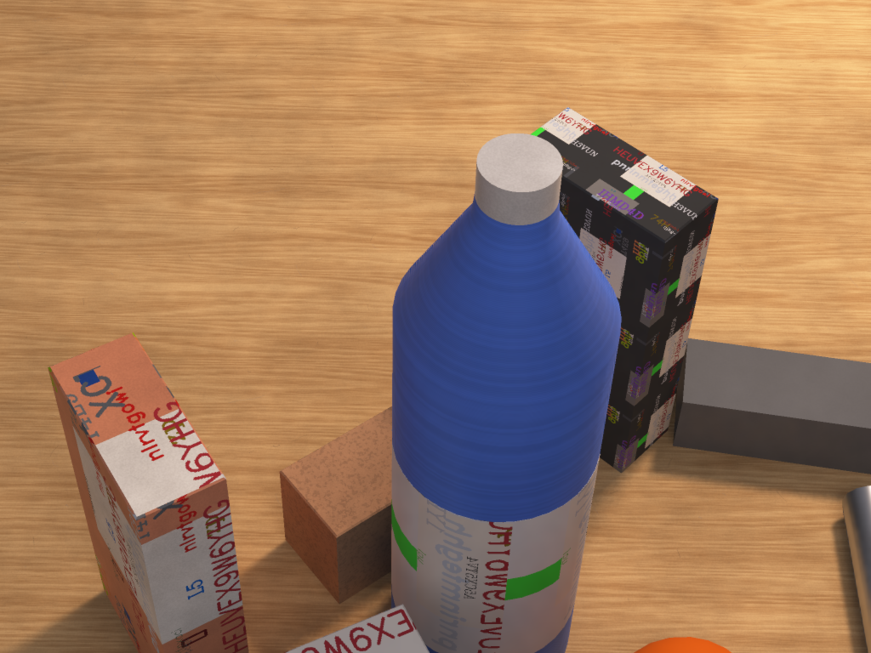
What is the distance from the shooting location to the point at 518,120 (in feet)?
3.380

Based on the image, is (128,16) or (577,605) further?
(128,16)

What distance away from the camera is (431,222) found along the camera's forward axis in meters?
0.966

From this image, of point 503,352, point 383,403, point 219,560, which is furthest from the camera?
point 383,403

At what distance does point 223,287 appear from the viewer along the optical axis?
36.48 inches

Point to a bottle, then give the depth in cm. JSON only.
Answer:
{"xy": [498, 412], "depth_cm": 58.3}

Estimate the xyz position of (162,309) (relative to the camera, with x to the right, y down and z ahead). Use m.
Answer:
(-0.158, -0.010, 0.914)

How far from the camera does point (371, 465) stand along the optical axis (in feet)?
2.524

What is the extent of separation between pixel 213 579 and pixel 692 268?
270 mm

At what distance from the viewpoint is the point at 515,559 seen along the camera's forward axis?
0.659 meters

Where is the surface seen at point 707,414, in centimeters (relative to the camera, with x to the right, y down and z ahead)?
(14.3, 4.6, 83.3)

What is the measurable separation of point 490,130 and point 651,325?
304mm

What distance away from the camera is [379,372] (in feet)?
2.910

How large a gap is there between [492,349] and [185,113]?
1.682 ft

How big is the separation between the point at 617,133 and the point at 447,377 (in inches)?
18.87

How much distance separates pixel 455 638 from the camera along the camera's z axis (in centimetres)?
71.0

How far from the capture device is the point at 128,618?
0.750 meters
